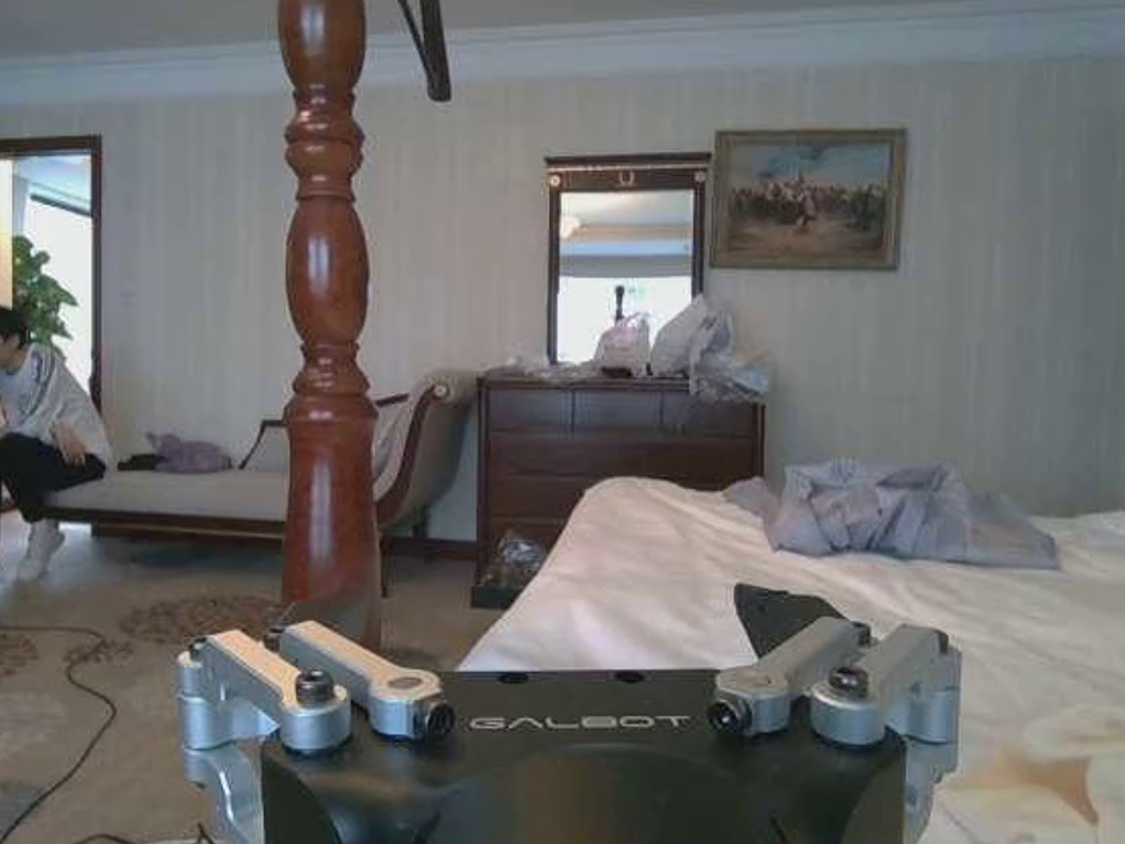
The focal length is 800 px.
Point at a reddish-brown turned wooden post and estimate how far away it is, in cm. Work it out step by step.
Pixel: (327, 285)
Edge pixels: (286, 283), (367, 282)
Apparent size = sqrt((367 - 286)**2 + (283 - 282)**2) = 81 px
True size ~ 7.6 cm
Distance = focal length * true size / apparent size = 800 * 7.6 / 81 = 75.1 cm
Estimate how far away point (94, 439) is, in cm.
344.2
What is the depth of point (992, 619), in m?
0.82
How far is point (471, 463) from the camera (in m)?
3.84
